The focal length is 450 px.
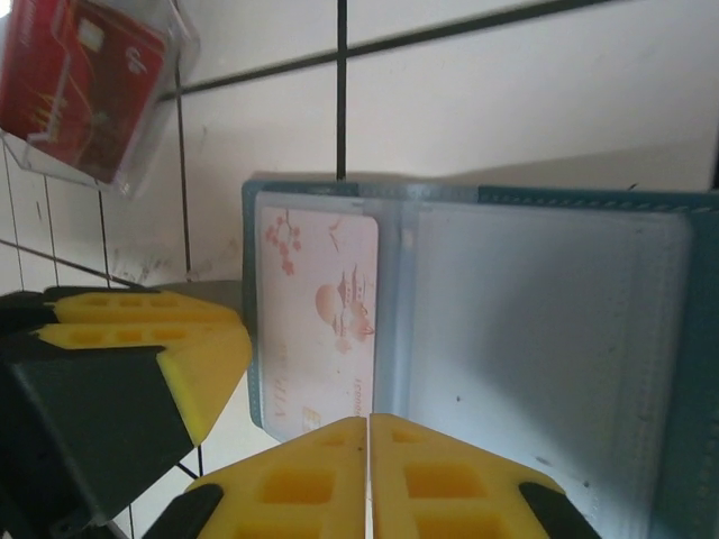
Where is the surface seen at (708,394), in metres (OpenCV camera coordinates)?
(0.061, 0.021, 0.077)

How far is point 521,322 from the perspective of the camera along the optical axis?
9.9cm

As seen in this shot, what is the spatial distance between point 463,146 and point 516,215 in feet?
0.099

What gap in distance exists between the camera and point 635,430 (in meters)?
0.085

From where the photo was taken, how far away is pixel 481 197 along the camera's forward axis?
0.348ft

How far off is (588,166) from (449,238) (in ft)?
0.115

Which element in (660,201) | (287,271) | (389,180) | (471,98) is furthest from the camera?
(287,271)

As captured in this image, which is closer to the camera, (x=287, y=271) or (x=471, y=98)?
(x=471, y=98)

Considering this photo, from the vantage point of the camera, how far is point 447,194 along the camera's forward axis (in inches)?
4.50

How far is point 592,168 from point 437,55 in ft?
0.168

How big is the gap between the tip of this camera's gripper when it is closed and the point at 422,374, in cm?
3.3

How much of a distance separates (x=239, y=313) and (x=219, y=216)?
0.044 m

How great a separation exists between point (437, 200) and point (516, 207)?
23 mm

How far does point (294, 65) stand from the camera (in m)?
0.153

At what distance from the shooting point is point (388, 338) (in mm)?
132

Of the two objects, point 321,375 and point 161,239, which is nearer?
point 321,375

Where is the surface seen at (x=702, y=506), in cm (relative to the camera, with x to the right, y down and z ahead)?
(6.2, 4.2, 8.0)

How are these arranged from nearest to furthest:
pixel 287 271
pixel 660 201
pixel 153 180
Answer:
1. pixel 660 201
2. pixel 287 271
3. pixel 153 180

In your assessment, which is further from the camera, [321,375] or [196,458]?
[196,458]

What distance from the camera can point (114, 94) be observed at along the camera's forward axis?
0.653 feet

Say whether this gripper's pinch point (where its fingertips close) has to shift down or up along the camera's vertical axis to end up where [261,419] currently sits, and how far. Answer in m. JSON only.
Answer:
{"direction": "down", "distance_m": 0.026}

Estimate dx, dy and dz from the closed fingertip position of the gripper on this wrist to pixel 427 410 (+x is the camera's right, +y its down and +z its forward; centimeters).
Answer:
(1.7, 0.3, 3.0)

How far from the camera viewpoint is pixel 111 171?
0.229 metres

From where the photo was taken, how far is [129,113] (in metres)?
0.206

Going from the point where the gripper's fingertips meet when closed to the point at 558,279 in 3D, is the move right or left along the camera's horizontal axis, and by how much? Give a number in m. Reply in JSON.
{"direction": "right", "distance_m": 0.040}

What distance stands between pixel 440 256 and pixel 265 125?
9.3cm

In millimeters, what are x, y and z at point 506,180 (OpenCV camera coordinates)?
(37, -24, 112)
